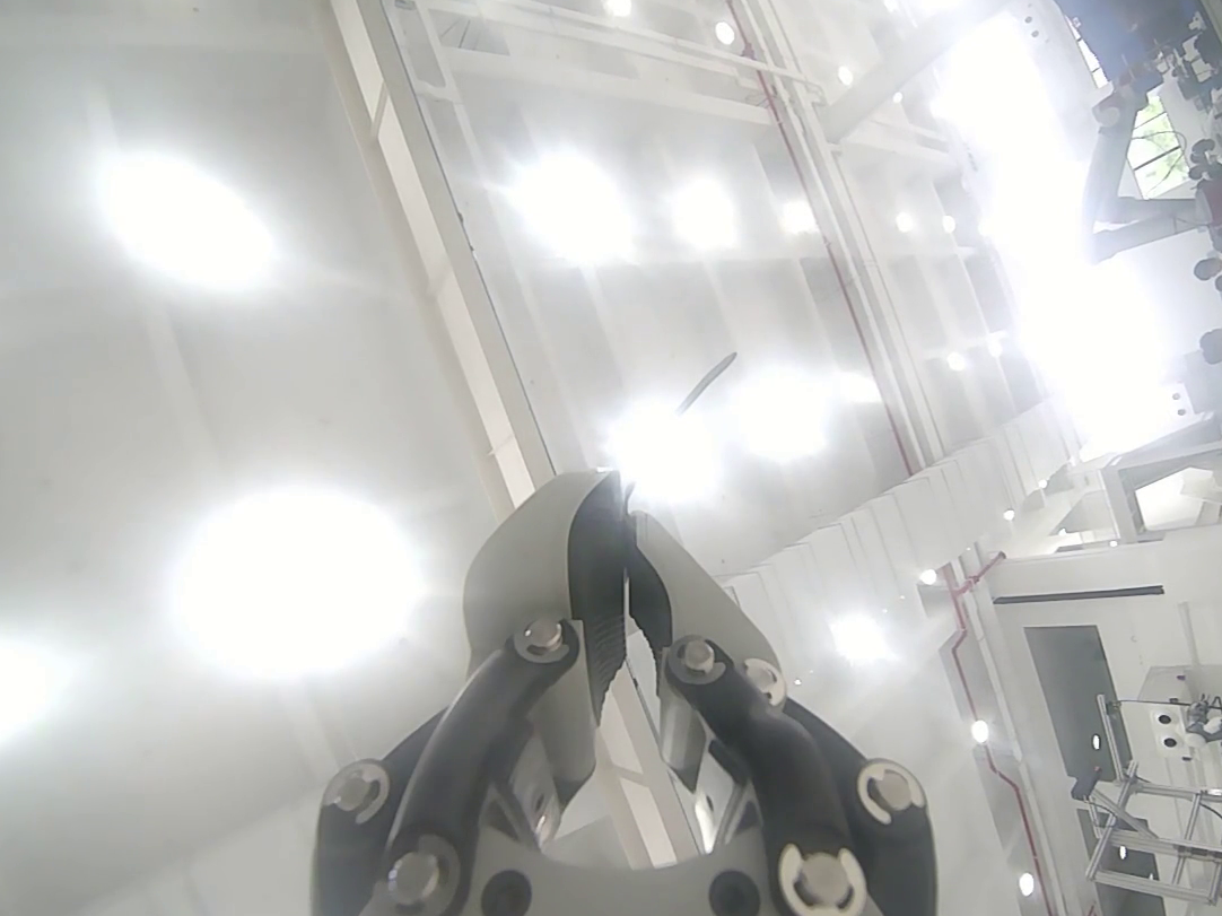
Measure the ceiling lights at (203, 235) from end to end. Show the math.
True size: about 127.7 cm
Edge pixels: (112, 181), (260, 270)
Size in pixels = sqrt((260 - 112)^2 + (270 - 181)^2) = 173 px
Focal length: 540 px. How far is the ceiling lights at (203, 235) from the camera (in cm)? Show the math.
Distance = focal length * true size / size in pixels = 540 * 127.7 / 173 = 398.6 cm
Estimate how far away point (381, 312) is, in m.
5.03
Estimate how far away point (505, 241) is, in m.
5.21
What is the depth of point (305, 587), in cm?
463.5
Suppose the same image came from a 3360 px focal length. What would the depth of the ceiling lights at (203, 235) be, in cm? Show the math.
Distance = focal length * true size / size in pixels = 3360 * 127.7 / 173 = 2480.2 cm
